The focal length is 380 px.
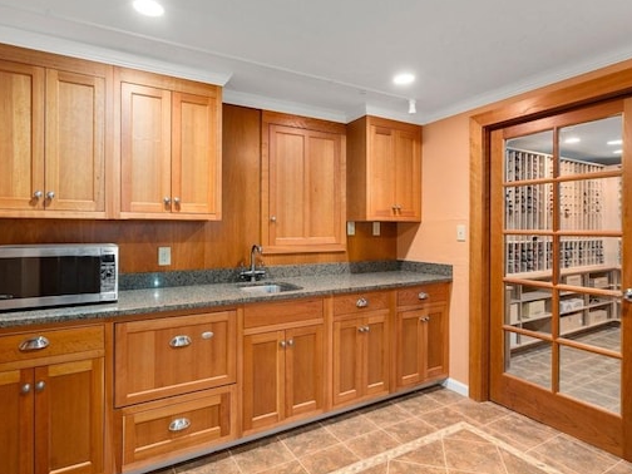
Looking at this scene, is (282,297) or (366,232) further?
(366,232)

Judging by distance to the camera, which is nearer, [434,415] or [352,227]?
[434,415]

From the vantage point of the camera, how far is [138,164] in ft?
7.19

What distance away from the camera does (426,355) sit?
3.01m

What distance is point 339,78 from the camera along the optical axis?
8.29ft

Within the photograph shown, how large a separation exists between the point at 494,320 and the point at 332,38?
2.28m

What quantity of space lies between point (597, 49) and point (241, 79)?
212cm

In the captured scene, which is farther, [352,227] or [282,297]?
[352,227]

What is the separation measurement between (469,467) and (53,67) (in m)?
3.12

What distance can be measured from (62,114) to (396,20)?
70.6 inches

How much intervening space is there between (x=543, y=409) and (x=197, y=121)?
9.74ft

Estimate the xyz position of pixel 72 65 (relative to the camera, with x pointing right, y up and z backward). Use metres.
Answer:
(-1.30, 0.91, -2.02)

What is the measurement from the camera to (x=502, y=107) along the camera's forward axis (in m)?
2.72

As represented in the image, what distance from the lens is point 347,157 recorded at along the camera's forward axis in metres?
3.29

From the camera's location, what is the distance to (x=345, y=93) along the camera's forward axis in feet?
9.14

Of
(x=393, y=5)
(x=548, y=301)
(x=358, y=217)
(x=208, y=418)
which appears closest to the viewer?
(x=393, y=5)

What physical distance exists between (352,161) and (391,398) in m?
1.96

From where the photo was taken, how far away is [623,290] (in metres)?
2.17

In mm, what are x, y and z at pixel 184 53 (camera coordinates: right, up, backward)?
(-743, 1043, -2142)

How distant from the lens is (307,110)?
3097mm

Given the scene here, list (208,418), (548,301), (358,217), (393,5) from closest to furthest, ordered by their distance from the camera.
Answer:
1. (393,5)
2. (208,418)
3. (548,301)
4. (358,217)

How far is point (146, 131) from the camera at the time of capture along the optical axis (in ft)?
7.24

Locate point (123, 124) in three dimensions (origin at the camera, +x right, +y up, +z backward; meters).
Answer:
(-1.10, 0.64, -2.15)
